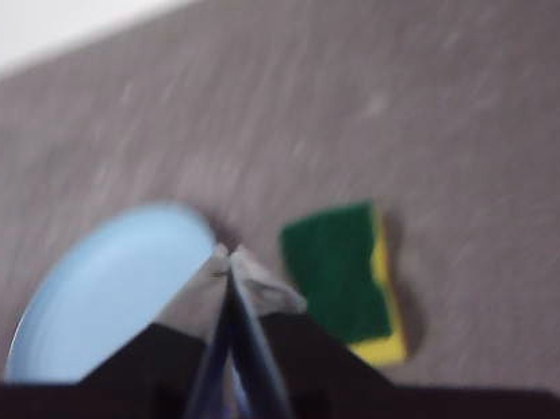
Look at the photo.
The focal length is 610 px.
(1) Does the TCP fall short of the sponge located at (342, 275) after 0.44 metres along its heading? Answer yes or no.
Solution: No
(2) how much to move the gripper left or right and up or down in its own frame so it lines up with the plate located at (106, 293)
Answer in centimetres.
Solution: 10.6 centimetres to the left, 23.2 centimetres down
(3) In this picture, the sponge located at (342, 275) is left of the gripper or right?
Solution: Right
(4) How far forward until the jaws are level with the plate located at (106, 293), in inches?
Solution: Approx. 12.9 inches
